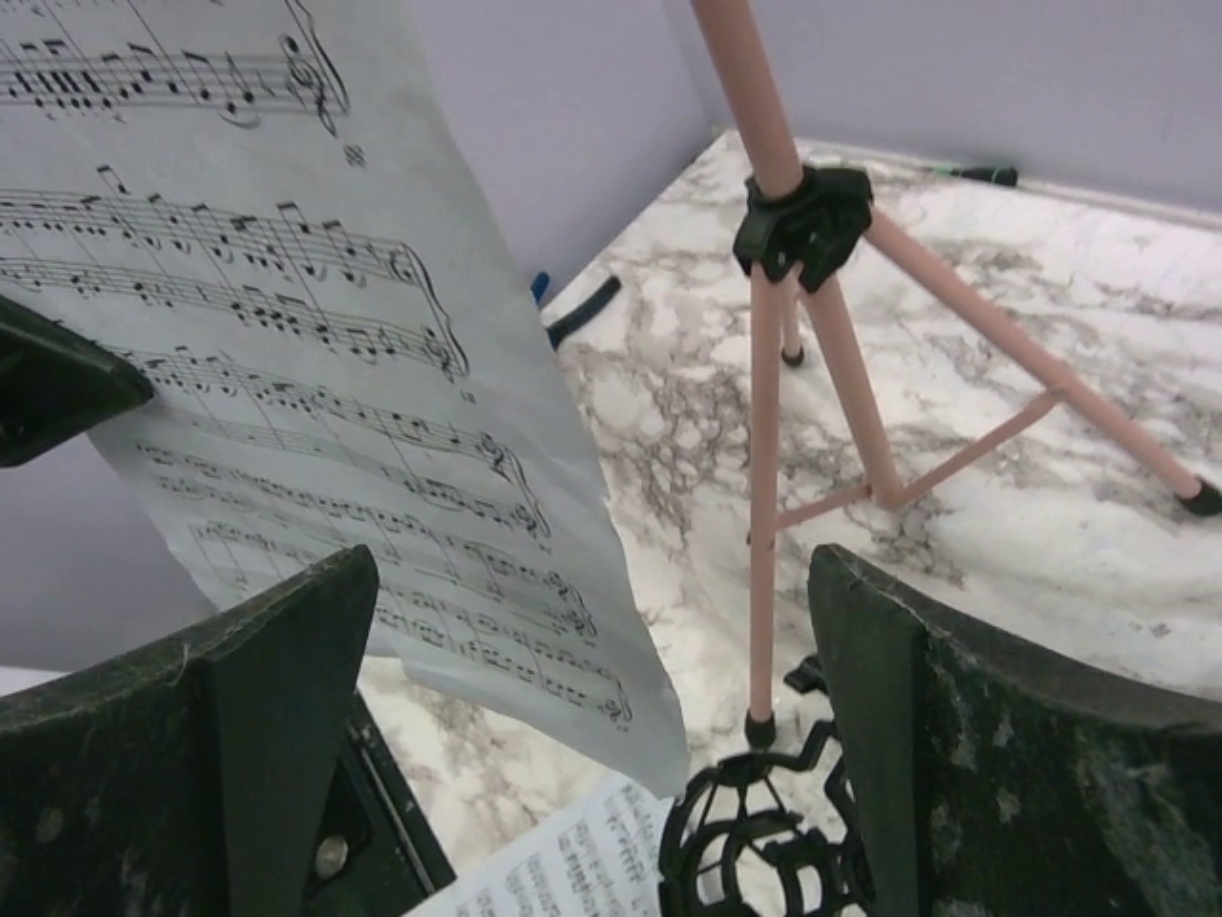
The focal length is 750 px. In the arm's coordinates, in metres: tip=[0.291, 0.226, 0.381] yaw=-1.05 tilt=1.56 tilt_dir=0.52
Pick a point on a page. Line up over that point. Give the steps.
Page: at (243, 205)
Spot straight below the gripper: (890, 884)
Gap right in the picture ≈ -0.036 m
Gap up in the picture ≈ 0.047 m
Picture right, in the arm's axes = (cos(yaw), sin(yaw)) = (cos(-1.05), sin(-1.05)) = (0.498, -0.867)
Picture up, in the arm's axes = (-sin(yaw), cos(yaw)) = (0.867, 0.498)
Move = gap right × picture right + gap up × picture up = -0.036 × (0.498, -0.867) + 0.047 × (0.867, 0.498) = (0.023, 0.055) m
Target = tip + move = (0.291, 0.226) + (0.023, 0.055) = (0.314, 0.281) m
Length of the move = √(0.023² + 0.055²) = 0.060 m
Already lined up (within 0.02 m)? 0.060 ≥ 0.02, so no
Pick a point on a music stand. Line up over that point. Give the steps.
Music stand: at (808, 214)
Spot straight below the gripper: (890, 884)
Gap right in the picture ≈ 0.060 m (as if seen from straight overhead; perspective puts the point's pixel left of the landing spot)
Gap up in the picture ≈ 0.196 m
Picture right, in the arm's axes = (cos(yaw), sin(yaw)) = (cos(-1.05), sin(-1.05)) = (0.498, -0.867)
Picture up, in the arm's axes = (-sin(yaw), cos(yaw)) = (0.867, 0.498)
Move = gap right × picture right + gap up × picture up = 0.060 × (0.498, -0.867) + 0.196 × (0.867, 0.498) = (0.200, 0.046) m
Target = tip + move = (0.291, 0.226) + (0.200, 0.046) = (0.491, 0.272) m
Length of the move = √(0.200² + 0.046²) = 0.205 m
Already lined up (within 0.02 m)? 0.205 ≥ 0.02, so no
